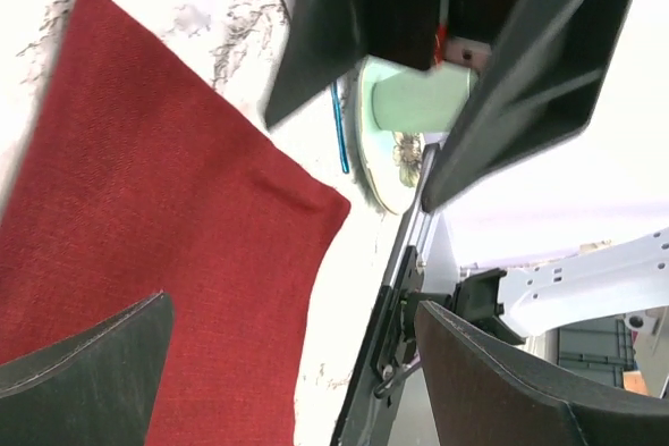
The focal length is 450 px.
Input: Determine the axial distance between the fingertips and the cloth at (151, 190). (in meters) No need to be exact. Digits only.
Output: 0.10
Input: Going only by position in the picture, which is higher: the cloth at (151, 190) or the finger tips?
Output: The cloth at (151, 190).
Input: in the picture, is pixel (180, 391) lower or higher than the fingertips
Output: Lower.
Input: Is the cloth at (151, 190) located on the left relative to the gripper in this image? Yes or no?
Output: Yes.
